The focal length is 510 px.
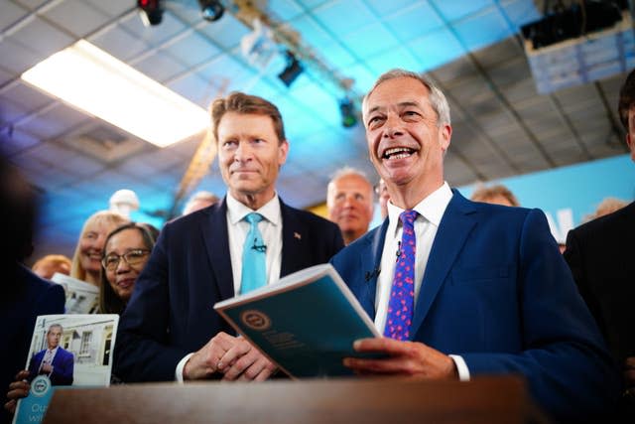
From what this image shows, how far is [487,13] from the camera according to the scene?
5262mm

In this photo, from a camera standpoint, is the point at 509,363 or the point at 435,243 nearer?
the point at 509,363

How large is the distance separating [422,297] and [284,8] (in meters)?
4.48

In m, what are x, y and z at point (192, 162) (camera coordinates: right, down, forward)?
(-2.02, -0.81, 8.23)

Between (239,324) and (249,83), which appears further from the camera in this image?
(249,83)

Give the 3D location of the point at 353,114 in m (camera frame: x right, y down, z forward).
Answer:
(0.46, -1.25, 6.50)

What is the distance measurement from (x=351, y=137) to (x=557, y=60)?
321cm

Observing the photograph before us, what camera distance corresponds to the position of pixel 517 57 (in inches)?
234

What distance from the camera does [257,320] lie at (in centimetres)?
106

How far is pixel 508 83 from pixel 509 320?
5.72 meters

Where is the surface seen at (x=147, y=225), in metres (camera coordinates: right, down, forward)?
(-0.96, 0.08, 2.87)

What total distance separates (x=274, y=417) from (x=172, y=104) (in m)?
6.58

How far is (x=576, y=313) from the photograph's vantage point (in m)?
1.31

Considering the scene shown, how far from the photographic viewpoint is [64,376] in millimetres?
1725

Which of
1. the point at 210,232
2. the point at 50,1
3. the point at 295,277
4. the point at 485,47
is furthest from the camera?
the point at 485,47

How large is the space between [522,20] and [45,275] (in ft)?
17.1

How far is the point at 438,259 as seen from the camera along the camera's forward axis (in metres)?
1.51

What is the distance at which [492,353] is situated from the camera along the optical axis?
46.4 inches

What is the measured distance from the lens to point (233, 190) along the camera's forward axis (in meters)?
2.28

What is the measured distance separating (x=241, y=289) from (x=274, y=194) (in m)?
0.57

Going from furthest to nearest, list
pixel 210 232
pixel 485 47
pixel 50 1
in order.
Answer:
pixel 485 47 → pixel 50 1 → pixel 210 232

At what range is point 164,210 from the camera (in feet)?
33.4

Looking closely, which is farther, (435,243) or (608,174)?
(608,174)
